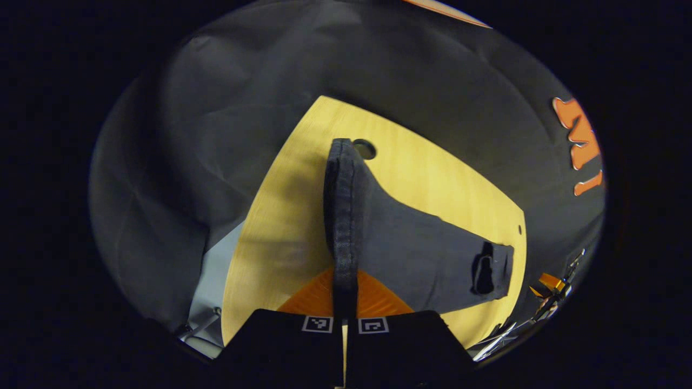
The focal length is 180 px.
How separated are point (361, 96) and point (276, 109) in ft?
0.72

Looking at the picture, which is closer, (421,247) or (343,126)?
(421,247)

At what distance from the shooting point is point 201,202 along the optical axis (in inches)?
21.13

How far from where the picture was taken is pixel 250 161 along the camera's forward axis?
1.690 feet

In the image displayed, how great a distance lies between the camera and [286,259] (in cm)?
17.1

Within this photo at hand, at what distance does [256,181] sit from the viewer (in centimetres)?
63.0

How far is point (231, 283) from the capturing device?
0.453ft

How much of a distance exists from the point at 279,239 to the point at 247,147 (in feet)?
1.39

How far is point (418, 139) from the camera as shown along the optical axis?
0.33m

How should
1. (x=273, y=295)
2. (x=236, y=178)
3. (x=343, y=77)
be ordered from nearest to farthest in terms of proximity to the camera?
(x=273, y=295) → (x=343, y=77) → (x=236, y=178)

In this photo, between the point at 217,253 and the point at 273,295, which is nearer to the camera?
the point at 273,295

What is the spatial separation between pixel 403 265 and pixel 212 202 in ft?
2.52

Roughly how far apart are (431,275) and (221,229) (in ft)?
3.32

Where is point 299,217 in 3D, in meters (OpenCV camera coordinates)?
(-0.054, 0.027, 0.196)

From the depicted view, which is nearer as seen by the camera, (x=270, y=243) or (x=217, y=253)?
(x=270, y=243)

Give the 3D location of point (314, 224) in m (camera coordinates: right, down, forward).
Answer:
(-0.037, 0.036, 0.198)

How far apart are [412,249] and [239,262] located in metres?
0.22

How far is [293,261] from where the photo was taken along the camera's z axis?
17.2 cm

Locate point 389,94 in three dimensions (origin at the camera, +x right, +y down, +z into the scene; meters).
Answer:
(0.088, -0.233, 0.282)

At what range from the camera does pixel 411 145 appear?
314mm

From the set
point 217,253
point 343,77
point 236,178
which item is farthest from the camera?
point 217,253

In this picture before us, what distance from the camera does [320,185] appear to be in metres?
0.22

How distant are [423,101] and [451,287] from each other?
1.277 feet
